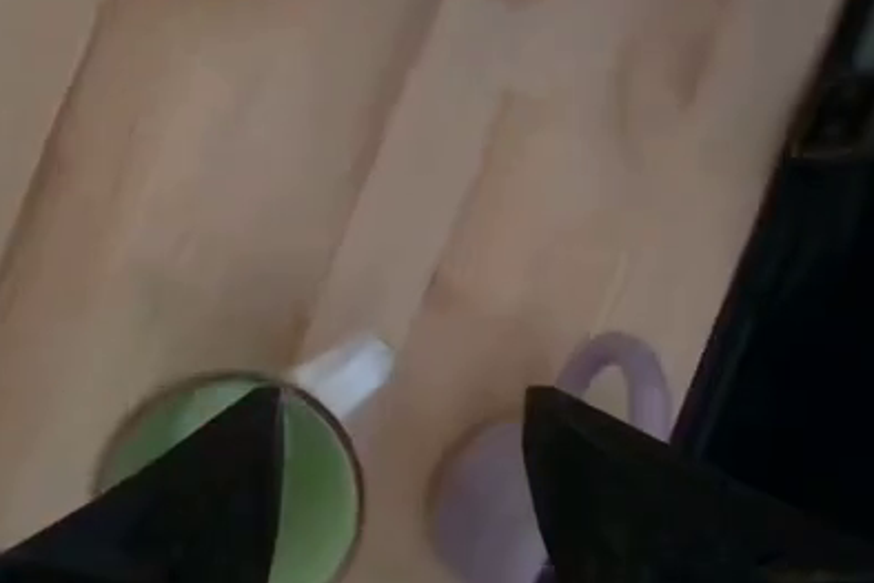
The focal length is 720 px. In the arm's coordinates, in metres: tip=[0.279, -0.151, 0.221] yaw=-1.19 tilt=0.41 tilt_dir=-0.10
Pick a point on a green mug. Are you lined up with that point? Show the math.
Green mug: pixel (322, 493)
Spot straight below the gripper: (272, 347)
Error right in the picture ≈ 0.007 m
Error up in the picture ≈ -0.043 m
Picture right, in the arm's axes = (cos(yaw), sin(yaw)) = (cos(-1.19), sin(-1.19)) = (0.372, -0.928)
Picture up, in the arm's axes = (-sin(yaw), cos(yaw)) = (0.928, 0.372)
Move = error right × picture right + error up × picture up = 0.007 × (0.372, -0.928) + (-0.043) × (0.928, 0.372) = (-0.037, -0.022) m
Goal = tip + move = (0.279, -0.151) + (-0.037, -0.022) = (0.242, -0.173) m
Distance to move = √((-0.037)² + (-0.022)²) = 0.043 m
Lined up (within 0.02 m)? 0.043 ≥ 0.02, so no
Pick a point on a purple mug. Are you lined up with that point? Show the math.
Purple mug: pixel (486, 515)
Spot straight below the gripper: (272, 347)
Error right in the picture ≈ 0.079 m
Error up in the picture ≈ -0.065 m
Picture right, in the arm's axes = (cos(yaw), sin(yaw)) = (cos(-1.19), sin(-1.19)) = (0.372, -0.928)
Picture up, in the arm's axes = (-sin(yaw), cos(yaw)) = (0.928, 0.372)
Move = error right × picture right + error up × picture up = 0.079 × (0.372, -0.928) + (-0.065) × (0.928, 0.372) = (-0.031, -0.097) m
Goal = tip + move = (0.279, -0.151) + (-0.031, -0.097) = (0.248, -0.248) m
Distance to move = √((-0.031)² + (-0.097)²) = 0.102 m
Lined up (within 0.02 m)? 0.102 ≥ 0.02, so no
